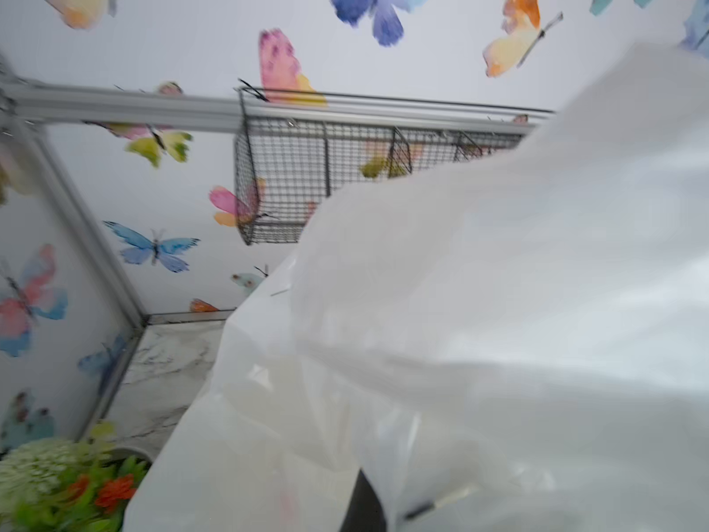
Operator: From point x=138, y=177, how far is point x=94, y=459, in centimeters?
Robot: roughly 36.4 centimeters
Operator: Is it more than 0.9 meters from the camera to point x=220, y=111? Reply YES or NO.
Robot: NO
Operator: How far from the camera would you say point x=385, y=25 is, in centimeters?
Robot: roughly 40.3 centimeters
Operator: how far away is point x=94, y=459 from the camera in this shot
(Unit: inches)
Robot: roughly 13.7 inches
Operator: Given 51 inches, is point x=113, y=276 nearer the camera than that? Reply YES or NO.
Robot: YES
